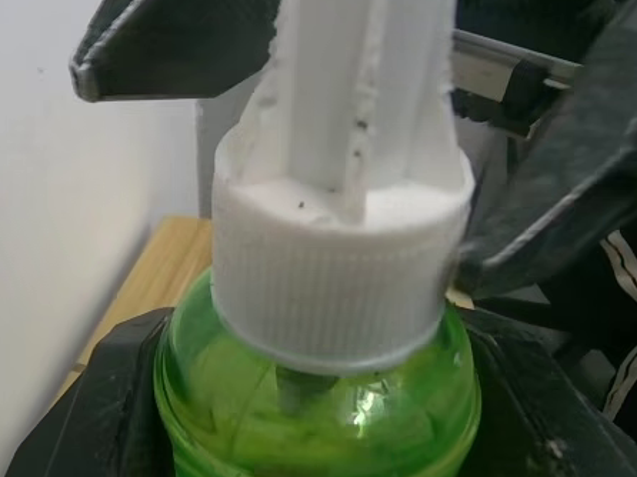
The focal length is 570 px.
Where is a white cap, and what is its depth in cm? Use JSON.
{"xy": [300, 160], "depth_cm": 5.4}
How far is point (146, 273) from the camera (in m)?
0.485
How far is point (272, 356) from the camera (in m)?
0.060
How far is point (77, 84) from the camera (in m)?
0.069
